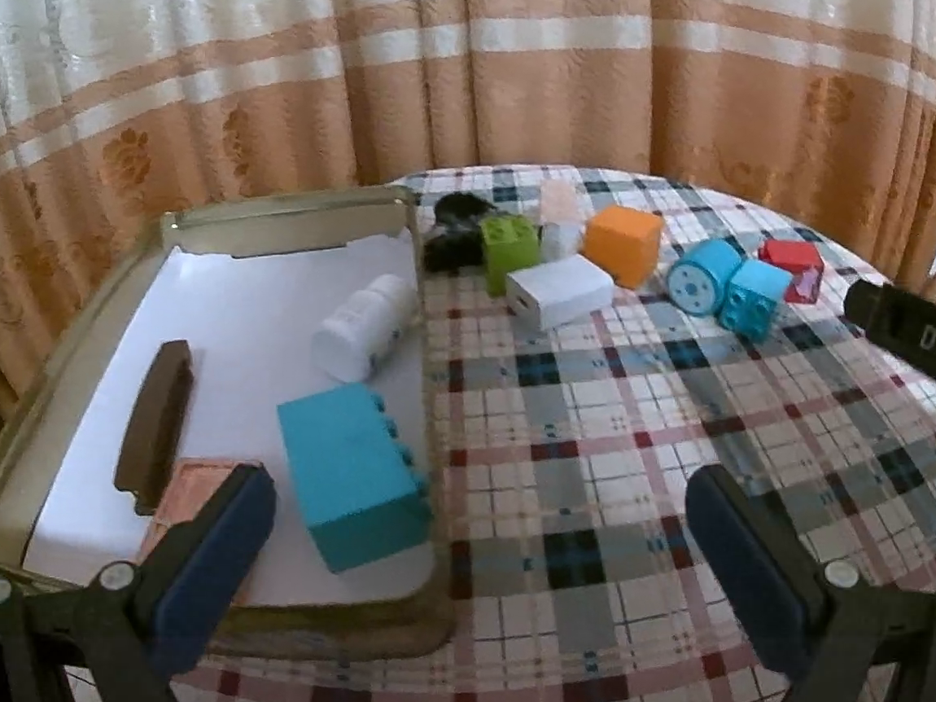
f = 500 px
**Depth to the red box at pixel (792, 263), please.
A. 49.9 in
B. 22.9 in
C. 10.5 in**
C. 10.5 in

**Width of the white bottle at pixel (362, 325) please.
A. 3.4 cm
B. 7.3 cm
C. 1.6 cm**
A. 3.4 cm

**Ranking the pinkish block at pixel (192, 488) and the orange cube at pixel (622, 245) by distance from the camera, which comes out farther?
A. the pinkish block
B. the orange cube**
B. the orange cube

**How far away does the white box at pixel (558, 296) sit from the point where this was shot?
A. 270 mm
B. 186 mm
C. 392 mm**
A. 270 mm

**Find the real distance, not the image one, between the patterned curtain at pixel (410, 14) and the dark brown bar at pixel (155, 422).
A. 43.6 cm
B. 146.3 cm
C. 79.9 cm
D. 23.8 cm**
A. 43.6 cm

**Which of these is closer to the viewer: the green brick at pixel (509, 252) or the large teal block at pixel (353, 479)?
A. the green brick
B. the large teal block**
B. the large teal block

